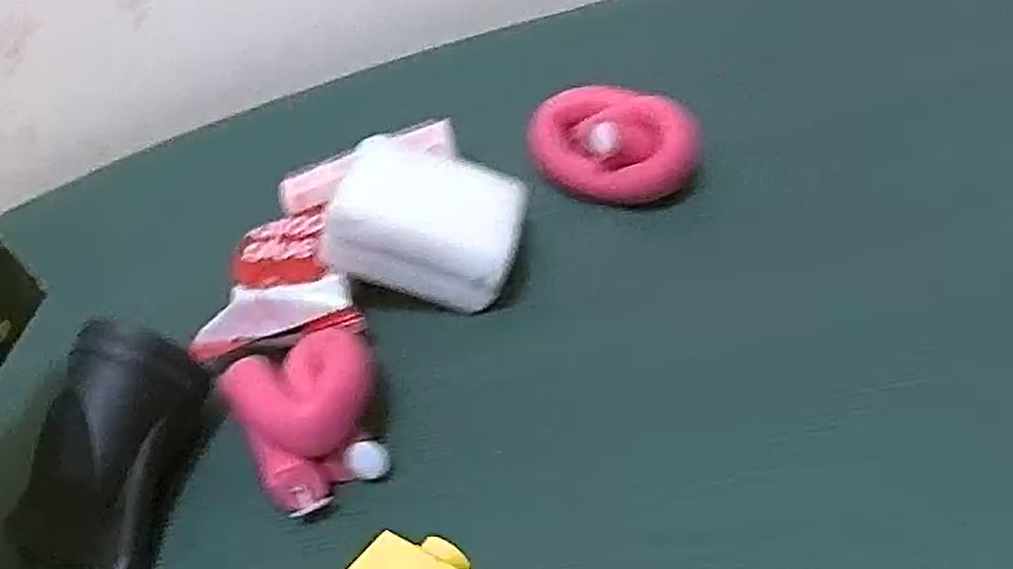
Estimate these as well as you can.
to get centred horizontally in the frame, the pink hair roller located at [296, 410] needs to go right.
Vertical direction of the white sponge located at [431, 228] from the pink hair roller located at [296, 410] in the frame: up
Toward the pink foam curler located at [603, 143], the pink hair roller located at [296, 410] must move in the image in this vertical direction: up.
